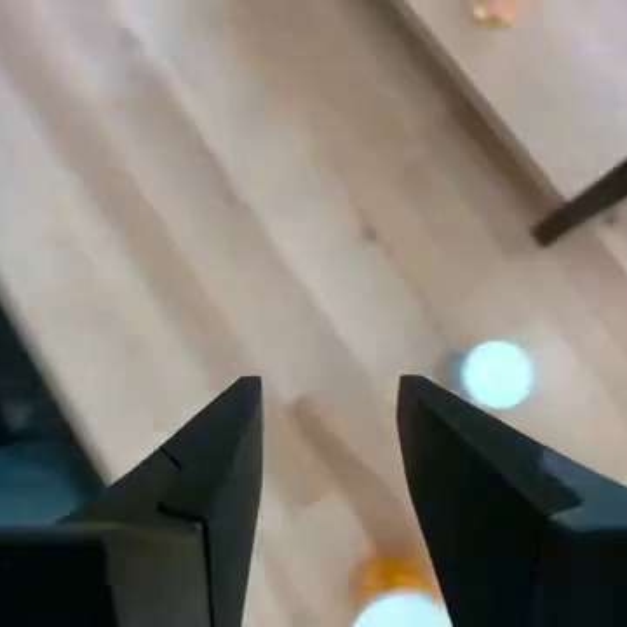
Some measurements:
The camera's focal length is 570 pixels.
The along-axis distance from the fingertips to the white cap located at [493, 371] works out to 103 millimeters.
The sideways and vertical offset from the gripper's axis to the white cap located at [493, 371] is 70 millimeters to the right and 45 millimeters down.
